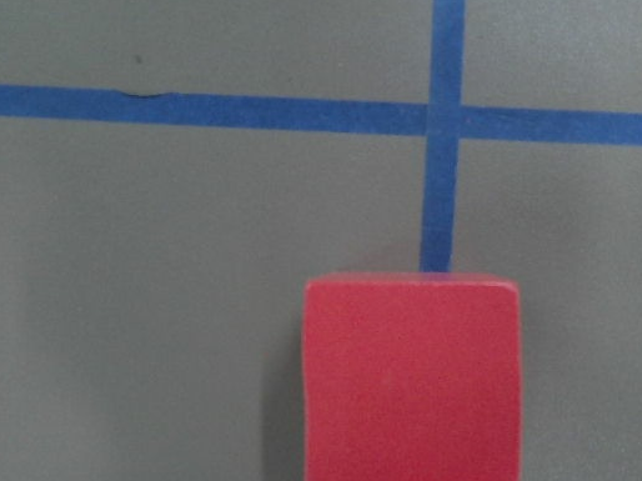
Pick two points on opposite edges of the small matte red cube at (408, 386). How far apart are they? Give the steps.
Physical span ≈ 4.9 cm
Endpoints: (305, 386), (520, 386)
Apparent span = 520 - 305 = 215 px
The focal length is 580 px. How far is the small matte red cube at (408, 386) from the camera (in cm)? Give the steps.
Distance = focal length × physical span / apparent span = 580 × 4.9 / 215 = 13.2 cm
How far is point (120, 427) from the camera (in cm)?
18.8
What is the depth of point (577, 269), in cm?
18.0
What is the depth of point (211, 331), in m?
0.186
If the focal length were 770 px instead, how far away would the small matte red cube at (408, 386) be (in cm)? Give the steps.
Distance = focal length × physical span / apparent span = 770 × 4.9 / 215 = 17.5 cm
